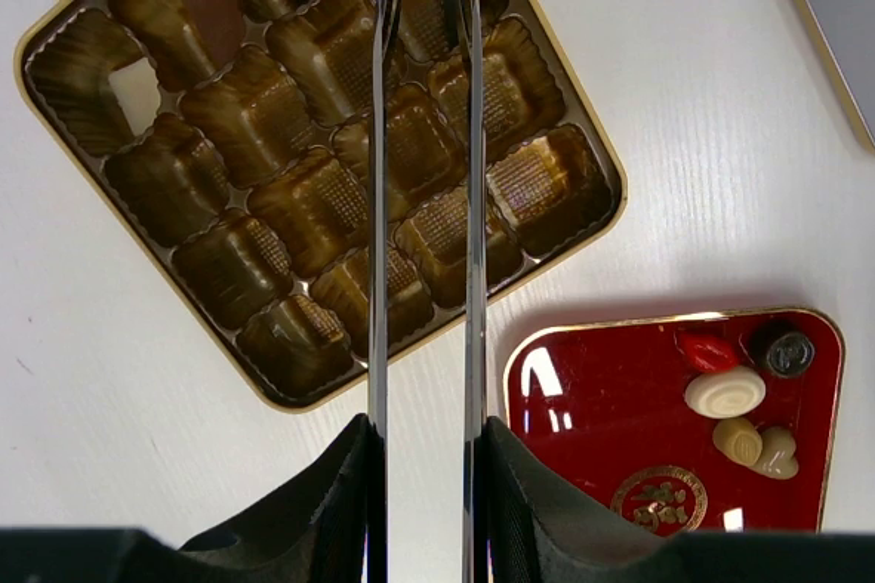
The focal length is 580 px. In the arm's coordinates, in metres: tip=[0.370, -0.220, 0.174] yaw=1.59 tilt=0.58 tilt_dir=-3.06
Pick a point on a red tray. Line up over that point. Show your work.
Red tray: at (594, 392)
Going straight down, the gripper lands at: (438, 330)
Gap right in the picture ≈ 0.082 m
Gap up in the picture ≈ -0.048 m
Picture right, in the arm's axes = (cos(yaw), sin(yaw)) = (cos(1.59), sin(1.59)) = (-0.019, 1.000)
Picture up, in the arm's axes = (-sin(yaw), cos(yaw)) = (-1.000, -0.019)
Move = gap right × picture right + gap up × picture up = 0.082 × (-0.019, 1.000) + (-0.048) × (-1.000, -0.019) = (0.046, 0.083) m
New position = tip + move = (0.370, -0.220) + (0.046, 0.083) = (0.416, -0.137) m
Length of the move = √(0.046² + 0.083²) = 0.095 m
Lined up already (within 0.02 m)? 0.095 ≥ 0.02, so no
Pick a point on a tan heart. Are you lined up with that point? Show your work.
Tan heart: at (779, 465)
Going straight down, the gripper lands at: (438, 330)
Gap right in the picture ≈ 0.182 m
Gap up in the picture ≈ -0.085 m
Picture right, in the arm's axes = (cos(yaw), sin(yaw)) = (cos(1.59), sin(1.59)) = (-0.019, 1.000)
Picture up, in the arm's axes = (-sin(yaw), cos(yaw)) = (-1.000, -0.019)
Move = gap right × picture right + gap up × picture up = 0.182 × (-0.019, 1.000) + (-0.085) × (-1.000, -0.019) = (0.082, 0.184) m
New position = tip + move = (0.370, -0.220) + (0.082, 0.184) = (0.452, -0.036) m
Length of the move = √(0.082² + 0.184²) = 0.201 m
Lined up (within 0.02 m)? 0.201 ≥ 0.02, so no
